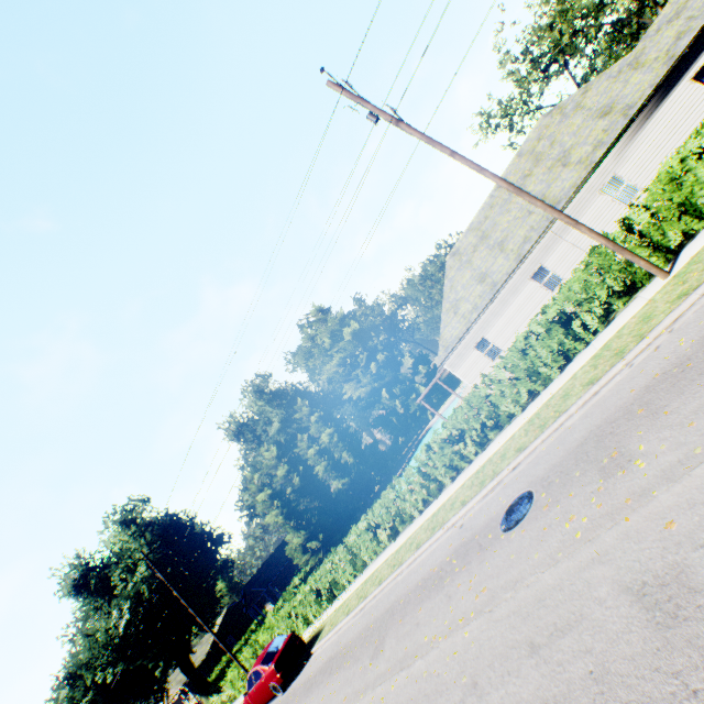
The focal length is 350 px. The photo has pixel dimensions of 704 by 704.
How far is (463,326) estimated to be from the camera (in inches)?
862

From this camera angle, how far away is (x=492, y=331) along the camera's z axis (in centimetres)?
2117

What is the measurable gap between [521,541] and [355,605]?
1056 centimetres

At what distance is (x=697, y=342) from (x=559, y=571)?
4.74 metres

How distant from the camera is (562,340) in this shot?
11.5 meters

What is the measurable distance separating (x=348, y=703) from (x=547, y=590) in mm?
6956

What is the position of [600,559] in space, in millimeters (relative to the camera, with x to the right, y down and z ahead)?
(3408, 2849, 4836)

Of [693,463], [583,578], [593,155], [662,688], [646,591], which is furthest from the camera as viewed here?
[593,155]

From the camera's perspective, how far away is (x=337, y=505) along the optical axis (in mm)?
40531

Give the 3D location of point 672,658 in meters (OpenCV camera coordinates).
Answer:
(2.97, 2.83, 3.26)

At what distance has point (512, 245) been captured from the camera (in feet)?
66.8

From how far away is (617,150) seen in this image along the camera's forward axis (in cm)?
1678

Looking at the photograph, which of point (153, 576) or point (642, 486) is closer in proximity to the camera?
point (642, 486)

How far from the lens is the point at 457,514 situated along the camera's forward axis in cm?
1112

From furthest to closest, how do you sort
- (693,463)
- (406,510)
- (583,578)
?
(406,510) > (583,578) > (693,463)

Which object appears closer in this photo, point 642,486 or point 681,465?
point 681,465

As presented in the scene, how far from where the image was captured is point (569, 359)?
1230 centimetres

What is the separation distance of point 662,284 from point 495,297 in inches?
435

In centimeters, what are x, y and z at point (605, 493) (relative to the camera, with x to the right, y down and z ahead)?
(409, 228, 568)

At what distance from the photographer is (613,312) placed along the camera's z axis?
11.6m

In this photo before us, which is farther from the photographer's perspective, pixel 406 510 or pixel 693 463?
pixel 406 510

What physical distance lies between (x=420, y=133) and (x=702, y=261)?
26.8 feet

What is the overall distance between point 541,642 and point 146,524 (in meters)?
47.3
